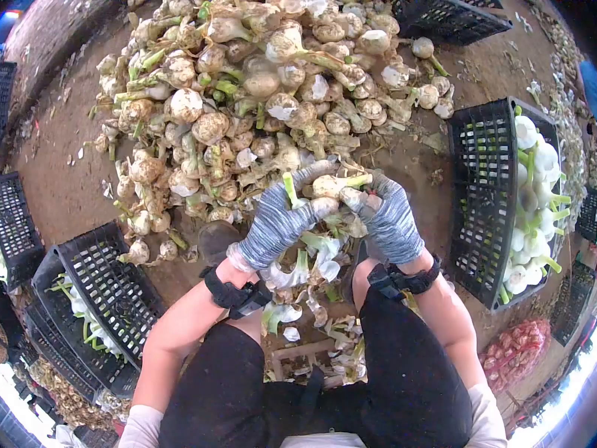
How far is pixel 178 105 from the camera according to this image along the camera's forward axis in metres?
0.254

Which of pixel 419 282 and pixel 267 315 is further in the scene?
pixel 267 315

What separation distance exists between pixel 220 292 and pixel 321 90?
34.6 centimetres

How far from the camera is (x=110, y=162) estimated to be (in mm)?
442

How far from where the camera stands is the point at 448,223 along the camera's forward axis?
510mm

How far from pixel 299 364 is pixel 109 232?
0.665m

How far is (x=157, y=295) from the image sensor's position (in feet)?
1.720

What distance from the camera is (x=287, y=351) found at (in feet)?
1.931

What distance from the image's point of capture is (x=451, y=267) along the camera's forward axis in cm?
51.7

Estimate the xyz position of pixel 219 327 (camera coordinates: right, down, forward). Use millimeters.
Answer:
(-124, 166, 323)

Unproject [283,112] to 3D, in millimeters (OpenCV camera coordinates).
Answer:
(-20, -164, 310)

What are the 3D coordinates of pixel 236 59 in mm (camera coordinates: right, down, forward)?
(-91, -258, 280)

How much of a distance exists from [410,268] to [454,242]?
34.7 centimetres

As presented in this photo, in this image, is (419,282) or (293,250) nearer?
(419,282)

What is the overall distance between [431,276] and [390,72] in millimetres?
341

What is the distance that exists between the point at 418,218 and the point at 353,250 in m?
0.198

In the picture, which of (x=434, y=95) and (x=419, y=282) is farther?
(x=434, y=95)

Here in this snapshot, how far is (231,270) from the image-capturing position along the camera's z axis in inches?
10.56

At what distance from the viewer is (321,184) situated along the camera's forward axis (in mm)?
264

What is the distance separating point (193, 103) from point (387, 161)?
41.2 centimetres

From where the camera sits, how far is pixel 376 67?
335 mm
